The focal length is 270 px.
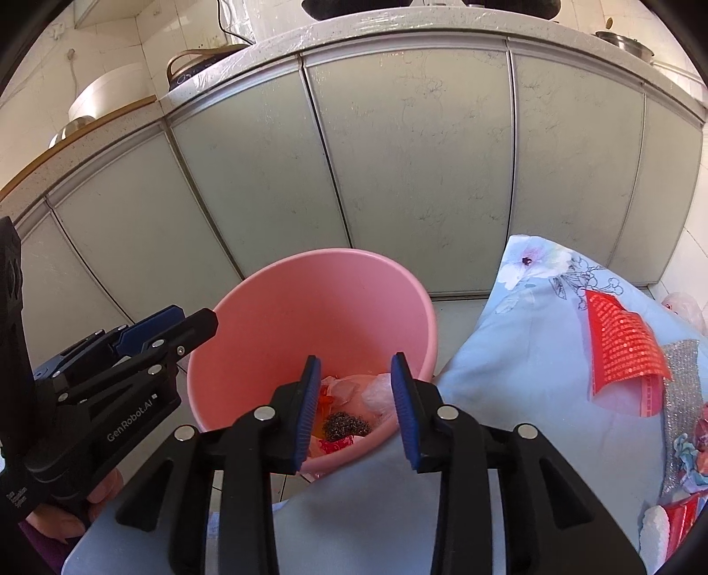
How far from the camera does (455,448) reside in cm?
6.1

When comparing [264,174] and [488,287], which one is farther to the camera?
[488,287]

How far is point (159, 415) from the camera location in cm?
7.9

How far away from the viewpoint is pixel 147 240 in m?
0.474

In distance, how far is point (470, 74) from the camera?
13.58 inches

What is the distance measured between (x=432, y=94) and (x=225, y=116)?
0.435 meters

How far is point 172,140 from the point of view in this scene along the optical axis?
19.35 inches

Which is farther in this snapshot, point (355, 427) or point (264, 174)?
point (264, 174)

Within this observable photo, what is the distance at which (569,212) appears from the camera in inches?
19.42

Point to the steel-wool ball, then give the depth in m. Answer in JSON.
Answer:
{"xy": [345, 427], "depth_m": 0.325}

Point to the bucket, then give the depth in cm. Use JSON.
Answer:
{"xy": [319, 288], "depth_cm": 31.9}

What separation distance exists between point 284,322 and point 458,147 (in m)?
0.460

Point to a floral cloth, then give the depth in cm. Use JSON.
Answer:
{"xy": [522, 354], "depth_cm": 17.0}

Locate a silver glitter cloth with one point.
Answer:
(683,398)

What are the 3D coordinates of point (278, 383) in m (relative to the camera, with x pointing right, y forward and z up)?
(-0.099, 0.335, -0.119)

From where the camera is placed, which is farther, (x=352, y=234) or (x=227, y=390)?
(x=352, y=234)

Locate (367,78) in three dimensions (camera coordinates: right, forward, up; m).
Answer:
(0.025, 0.389, 0.395)

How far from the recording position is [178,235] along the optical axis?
1.863ft

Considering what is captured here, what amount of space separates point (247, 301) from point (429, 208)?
45.4 centimetres

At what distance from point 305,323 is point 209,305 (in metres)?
0.479

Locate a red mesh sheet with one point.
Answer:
(620,349)

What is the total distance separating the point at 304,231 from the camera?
67.7 cm
